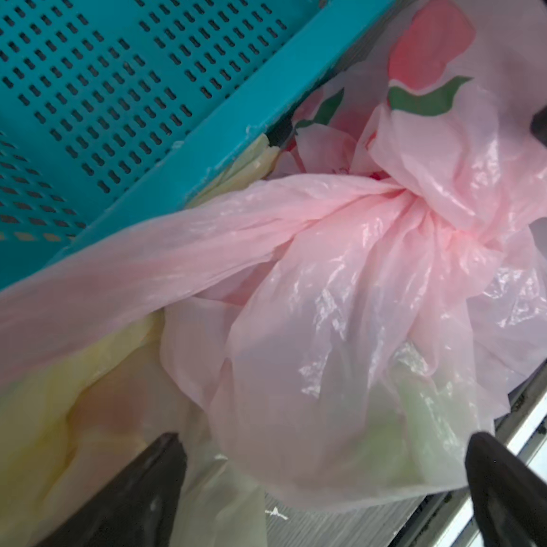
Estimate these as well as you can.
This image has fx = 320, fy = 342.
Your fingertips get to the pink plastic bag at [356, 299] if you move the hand 14 mm to the right, 32 mm up and 32 mm forward.
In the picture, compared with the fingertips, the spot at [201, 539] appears lower.
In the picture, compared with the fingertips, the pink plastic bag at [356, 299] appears higher.
